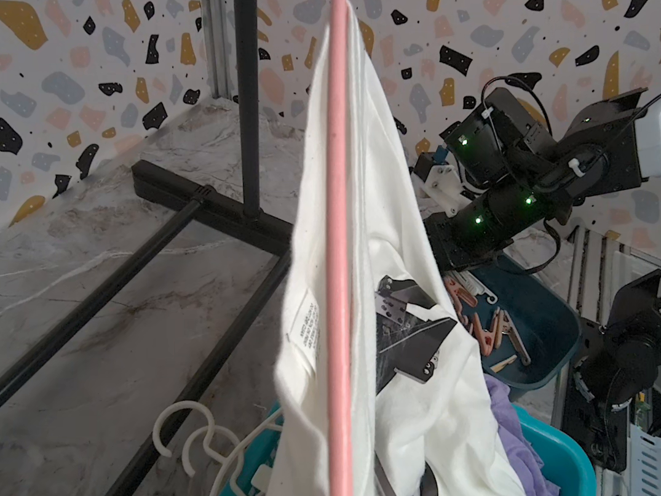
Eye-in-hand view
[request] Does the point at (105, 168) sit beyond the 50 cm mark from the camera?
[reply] Yes
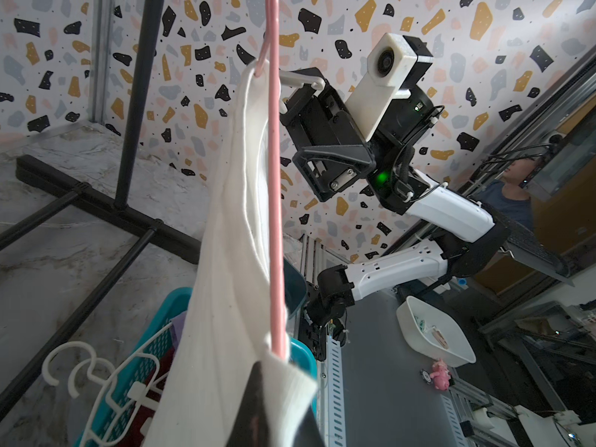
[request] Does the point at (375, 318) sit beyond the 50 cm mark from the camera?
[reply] Yes
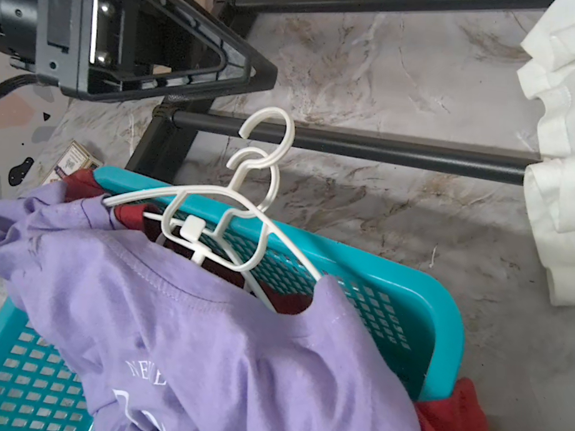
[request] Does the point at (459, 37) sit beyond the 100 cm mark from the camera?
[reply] No
